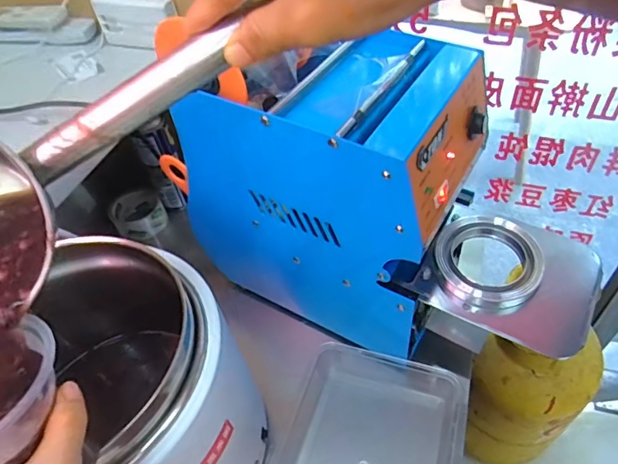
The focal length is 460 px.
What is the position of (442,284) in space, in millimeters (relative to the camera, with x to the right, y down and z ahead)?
(162, 64, 544)

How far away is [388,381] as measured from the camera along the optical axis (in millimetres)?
635

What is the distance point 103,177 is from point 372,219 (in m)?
0.609

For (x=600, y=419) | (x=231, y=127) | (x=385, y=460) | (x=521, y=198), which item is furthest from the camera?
(x=600, y=419)

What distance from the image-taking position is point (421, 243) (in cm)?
43.9

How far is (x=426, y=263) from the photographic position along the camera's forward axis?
55.8 centimetres

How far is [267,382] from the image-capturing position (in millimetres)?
826

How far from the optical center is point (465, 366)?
0.666 metres

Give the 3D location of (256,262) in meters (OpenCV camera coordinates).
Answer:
(-0.073, 0.044, 0.671)

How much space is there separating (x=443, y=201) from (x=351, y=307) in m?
0.214

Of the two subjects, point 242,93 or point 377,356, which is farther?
point 377,356

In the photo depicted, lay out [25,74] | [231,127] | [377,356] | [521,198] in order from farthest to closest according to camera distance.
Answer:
[521,198] → [25,74] → [377,356] → [231,127]

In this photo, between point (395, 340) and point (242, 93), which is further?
point (395, 340)

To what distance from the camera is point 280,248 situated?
603 millimetres

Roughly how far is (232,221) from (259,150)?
0.153 meters

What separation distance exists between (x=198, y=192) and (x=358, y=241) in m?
0.243

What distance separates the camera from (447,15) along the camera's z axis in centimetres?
166.6

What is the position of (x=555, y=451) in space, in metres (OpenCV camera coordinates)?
(0.728, 0.649, 1.281)

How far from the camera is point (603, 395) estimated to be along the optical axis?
1409 millimetres

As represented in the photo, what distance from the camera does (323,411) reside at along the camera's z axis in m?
0.615

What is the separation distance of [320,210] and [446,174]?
13.9 centimetres

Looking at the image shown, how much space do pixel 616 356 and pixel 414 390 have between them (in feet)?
3.696

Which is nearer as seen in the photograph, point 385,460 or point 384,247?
point 384,247
